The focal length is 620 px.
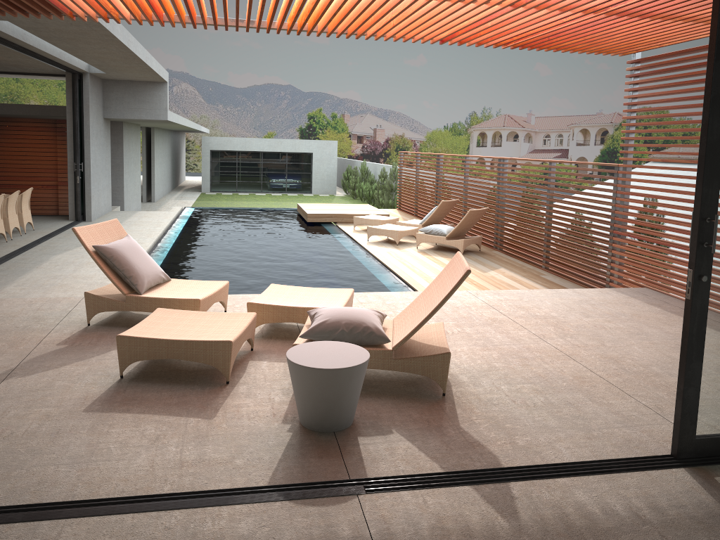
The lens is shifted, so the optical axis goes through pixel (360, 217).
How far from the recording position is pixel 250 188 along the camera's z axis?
3157 cm

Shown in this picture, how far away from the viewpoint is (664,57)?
7.17m

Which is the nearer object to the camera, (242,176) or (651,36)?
(651,36)

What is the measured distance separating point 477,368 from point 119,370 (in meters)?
2.47

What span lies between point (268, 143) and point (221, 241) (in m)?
20.1

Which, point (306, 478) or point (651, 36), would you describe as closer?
point (306, 478)

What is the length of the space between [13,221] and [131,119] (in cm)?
497

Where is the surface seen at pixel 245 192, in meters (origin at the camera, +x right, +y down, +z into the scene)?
(-5.83, -1.30, 31.50)

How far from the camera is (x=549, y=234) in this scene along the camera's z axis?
9.82 meters

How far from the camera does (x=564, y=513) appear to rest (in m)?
2.69

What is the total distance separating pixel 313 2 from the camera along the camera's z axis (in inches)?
216

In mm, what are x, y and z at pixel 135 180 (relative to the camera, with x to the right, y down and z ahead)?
(-7203, -1202, 19923)

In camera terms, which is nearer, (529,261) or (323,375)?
(323,375)

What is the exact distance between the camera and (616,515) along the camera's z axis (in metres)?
2.69

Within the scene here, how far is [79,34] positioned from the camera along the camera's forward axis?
8492 millimetres

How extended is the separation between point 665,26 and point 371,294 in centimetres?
390

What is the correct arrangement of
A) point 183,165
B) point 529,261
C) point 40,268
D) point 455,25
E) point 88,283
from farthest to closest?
point 183,165, point 529,261, point 40,268, point 88,283, point 455,25

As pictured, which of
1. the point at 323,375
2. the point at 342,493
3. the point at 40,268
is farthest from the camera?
the point at 40,268

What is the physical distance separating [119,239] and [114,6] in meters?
2.15

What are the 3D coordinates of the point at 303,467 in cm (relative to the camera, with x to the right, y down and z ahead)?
(-28, 122, 304)

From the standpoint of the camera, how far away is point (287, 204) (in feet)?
85.3

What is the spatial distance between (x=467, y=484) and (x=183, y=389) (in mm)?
1946

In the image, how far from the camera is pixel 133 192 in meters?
19.5
